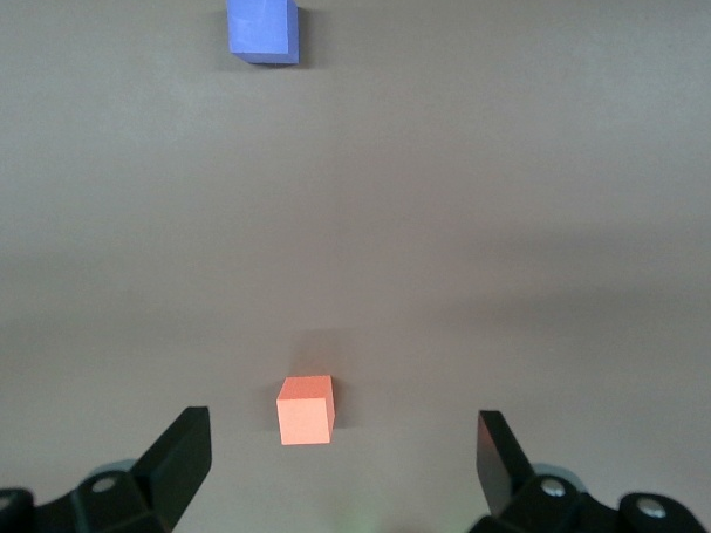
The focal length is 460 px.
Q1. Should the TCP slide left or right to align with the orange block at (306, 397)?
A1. left

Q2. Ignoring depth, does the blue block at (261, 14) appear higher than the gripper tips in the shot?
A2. Yes.

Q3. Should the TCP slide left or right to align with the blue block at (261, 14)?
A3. left

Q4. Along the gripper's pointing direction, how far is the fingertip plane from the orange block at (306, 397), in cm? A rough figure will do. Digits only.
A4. 37

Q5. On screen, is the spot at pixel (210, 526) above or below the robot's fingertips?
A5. Below.

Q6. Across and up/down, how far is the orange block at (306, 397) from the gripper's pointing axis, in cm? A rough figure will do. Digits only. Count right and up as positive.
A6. [-7, -16]

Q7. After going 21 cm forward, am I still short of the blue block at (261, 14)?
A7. Yes.

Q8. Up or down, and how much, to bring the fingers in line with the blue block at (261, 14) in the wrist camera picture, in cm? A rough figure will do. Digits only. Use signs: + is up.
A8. +26

